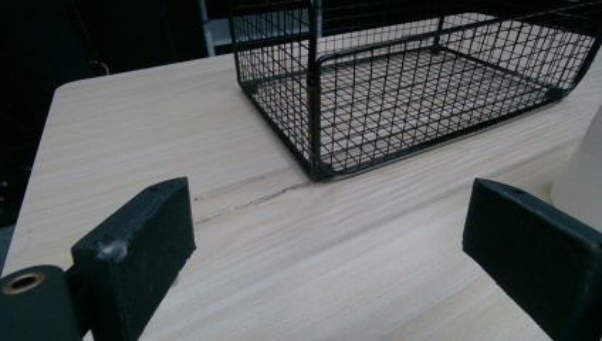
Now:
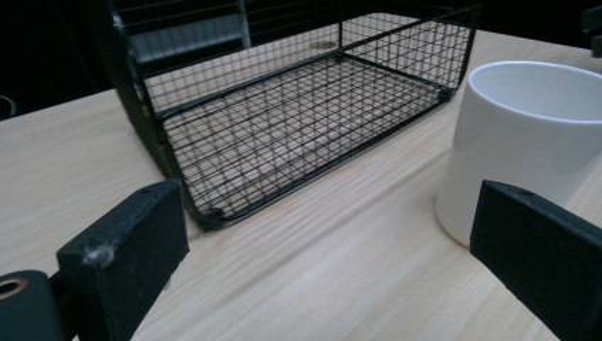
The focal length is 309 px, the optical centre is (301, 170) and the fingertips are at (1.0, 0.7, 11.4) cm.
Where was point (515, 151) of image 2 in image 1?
out of view
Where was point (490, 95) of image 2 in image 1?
out of view
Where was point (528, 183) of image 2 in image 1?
out of view
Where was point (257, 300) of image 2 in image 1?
[369, 245]
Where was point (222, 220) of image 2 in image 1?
[334, 173]
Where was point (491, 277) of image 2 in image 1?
out of view
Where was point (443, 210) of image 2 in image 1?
[561, 199]
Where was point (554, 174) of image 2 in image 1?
out of view
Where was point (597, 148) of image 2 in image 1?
out of view
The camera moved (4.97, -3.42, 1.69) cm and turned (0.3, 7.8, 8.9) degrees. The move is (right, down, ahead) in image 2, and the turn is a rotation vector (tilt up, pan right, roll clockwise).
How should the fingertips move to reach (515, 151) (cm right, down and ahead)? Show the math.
In image 1: out of view, so can't triangulate
Depth ≈ 14.7 cm
Right of the camera = (x − centre x) × depth ÷ focal length = (515 − 301) × 14.7 ÷ 309 = 10.2 cm
Down from the camera = (y − centre y) × depth ÷ focal length = (151 − 170) × 14.7 ÷ 309 = -0.9 cm
From the fingertips = (right, down, depth) − fingertips = (10.2, -0.9, 14.7) − (1.0, 0.7, 11.4) = (9.2, -1.6, 3.3) cm
Would closing now pinch that exact spot? no
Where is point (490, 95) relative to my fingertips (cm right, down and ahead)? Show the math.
In image 1: out of view, so can't triangulate
Depth ≈ 19.3 cm
Right of the camera = (x − centre x) × depth ÷ focal length = (490 − 301) × 19.3 ÷ 309 = 11.8 cm
Down from the camera = (y − centre y) × depth ÷ focal length = (95 − 170) × 19.3 ÷ 309 = -4.7 cm
From the fingertips = (right, down, depth) − fingertips = (11.8, -4.7, 19.3) − (1.0, 0.7, 11.4) = (10.8, -5.4, 7.9) cm
Would closing now pinch that exact spot? no
